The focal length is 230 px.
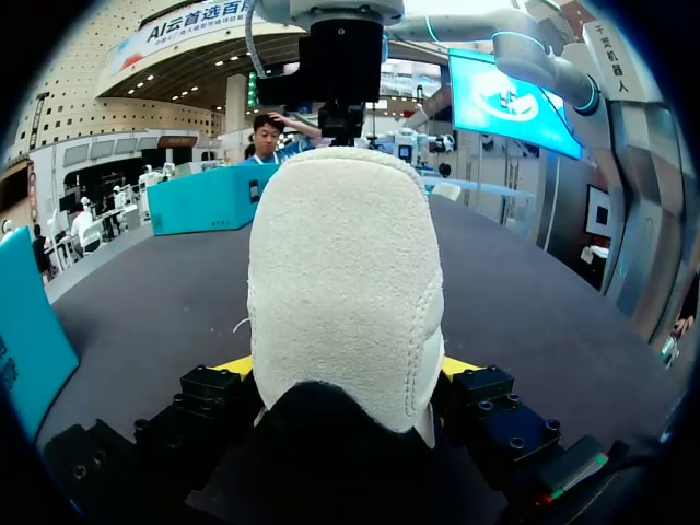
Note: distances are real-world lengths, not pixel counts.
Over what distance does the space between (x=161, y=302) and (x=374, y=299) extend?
262 millimetres

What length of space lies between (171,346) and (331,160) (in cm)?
19.0

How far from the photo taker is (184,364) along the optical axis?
12.9cm

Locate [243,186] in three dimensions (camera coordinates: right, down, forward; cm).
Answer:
(-23.7, -18.5, 46.4)

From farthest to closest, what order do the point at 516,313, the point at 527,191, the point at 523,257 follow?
the point at 527,191, the point at 523,257, the point at 516,313

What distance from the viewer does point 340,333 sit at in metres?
0.06

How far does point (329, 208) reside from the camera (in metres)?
0.06

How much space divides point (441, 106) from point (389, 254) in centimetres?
612.7

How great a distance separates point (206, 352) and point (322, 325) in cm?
13.9

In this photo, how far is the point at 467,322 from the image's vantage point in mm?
180

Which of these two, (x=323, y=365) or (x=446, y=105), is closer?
(x=323, y=365)

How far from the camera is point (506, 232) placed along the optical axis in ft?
1.48

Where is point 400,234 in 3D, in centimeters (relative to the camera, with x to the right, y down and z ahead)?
(1.5, -0.9, 6.3)

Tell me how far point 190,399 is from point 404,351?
7.2cm

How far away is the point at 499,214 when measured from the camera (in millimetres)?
2780

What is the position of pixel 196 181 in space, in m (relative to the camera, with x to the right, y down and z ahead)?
(-0.336, -0.193, 0.407)

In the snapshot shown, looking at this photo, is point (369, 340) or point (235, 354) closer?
point (369, 340)

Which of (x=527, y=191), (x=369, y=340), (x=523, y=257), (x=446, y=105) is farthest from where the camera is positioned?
(x=446, y=105)

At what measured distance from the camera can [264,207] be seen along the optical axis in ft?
0.23

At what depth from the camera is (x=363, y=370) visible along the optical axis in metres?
0.06

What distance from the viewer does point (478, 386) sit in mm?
63

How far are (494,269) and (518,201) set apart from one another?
2.94 meters

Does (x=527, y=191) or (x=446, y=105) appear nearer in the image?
(x=527, y=191)
